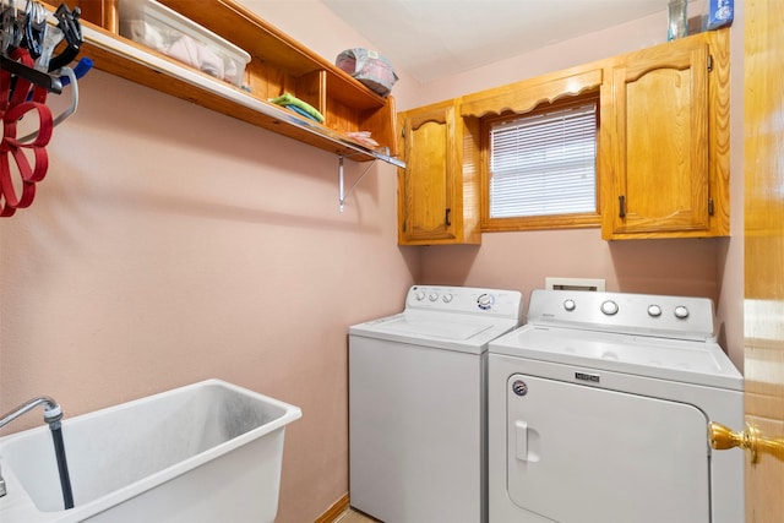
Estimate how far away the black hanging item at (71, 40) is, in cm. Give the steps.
Edge pixels: (64, 3), (57, 70)
Physical size ≈ 12.0 cm
Size in the image = √((64 − 57)² + (70 − 3)²) = 67 px
Focal length ≈ 350 px
Distance from the camera = focal length × physical size / size in the image = 350 × 12.0 / 67 = 62.7 cm
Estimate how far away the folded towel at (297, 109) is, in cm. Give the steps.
Edge pixels: (270, 98), (324, 121)
Physical size ≈ 21.5 cm
Size in the image = √((324 − 270)² + (121 − 98)²) = 59 px
Distance from the camera = focal length × physical size / size in the image = 350 × 21.5 / 59 = 127.5 cm
